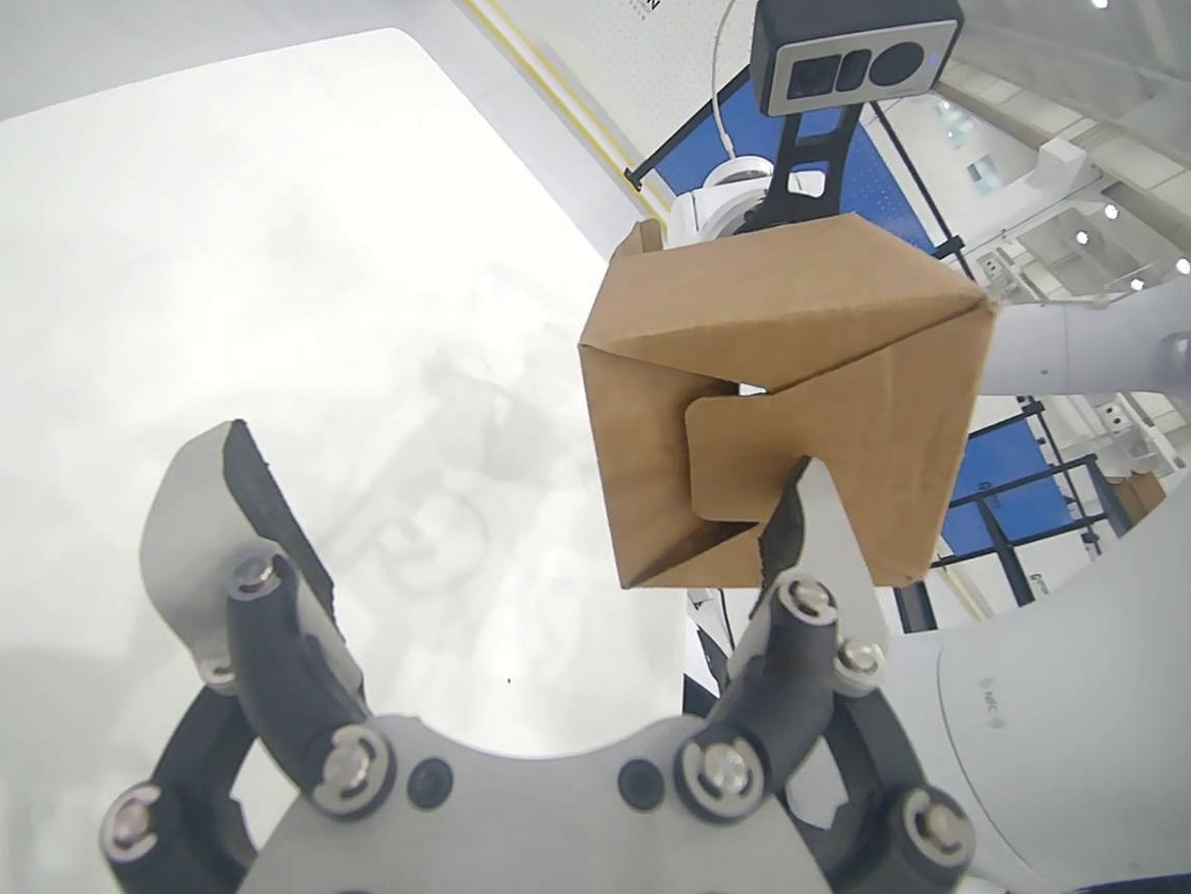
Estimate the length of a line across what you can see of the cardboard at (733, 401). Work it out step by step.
Actual size ≈ 8.6 cm
Opposite edges: (587, 403), (974, 398)
Size in the image = √((974 − 587)² + (403 − 398)²) = 387 px
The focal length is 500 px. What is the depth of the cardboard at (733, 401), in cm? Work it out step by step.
Distance from the camera = focal length × actual size ÷ size in the image = 500 × 8.6 ÷ 387 = 11.1 cm
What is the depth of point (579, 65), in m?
2.518
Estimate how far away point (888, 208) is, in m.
2.569
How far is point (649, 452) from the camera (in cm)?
12.8
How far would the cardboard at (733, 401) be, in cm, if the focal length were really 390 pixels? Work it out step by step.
Distance from the camera = focal length × actual size ÷ size in the image = 390 × 8.6 ÷ 387 = 8.7 cm
